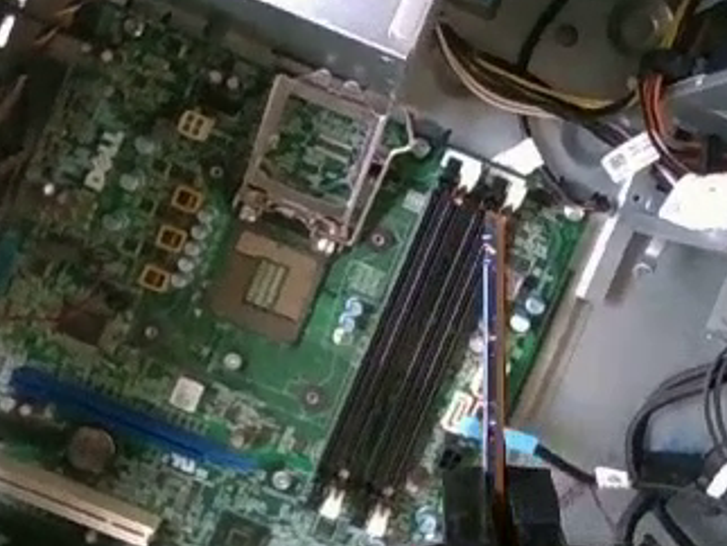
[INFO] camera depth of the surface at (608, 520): 37.8 cm.
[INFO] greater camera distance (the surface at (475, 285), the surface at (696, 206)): The surface at (475, 285).
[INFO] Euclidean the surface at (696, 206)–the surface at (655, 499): 15.8 cm.
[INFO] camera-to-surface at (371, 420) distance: 38.8 cm.
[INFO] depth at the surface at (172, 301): 39.2 cm.
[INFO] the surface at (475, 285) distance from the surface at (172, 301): 13.0 cm.
